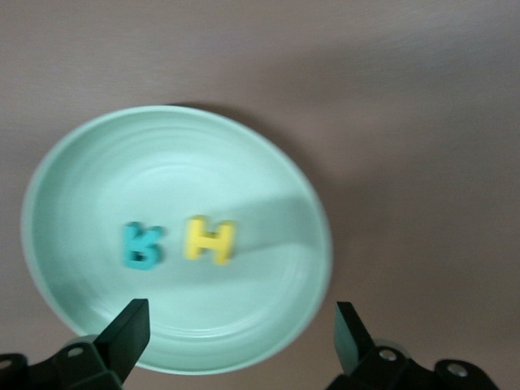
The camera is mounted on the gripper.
**Suppose a fan blew on the teal letter at (142,245) from the side that faces away from the centre of the picture. Which way would it get pushed, right or left?**
right

**If you push the teal letter at (142,245) toward the centre of the photo, on which side of it are you, right or left?**
left

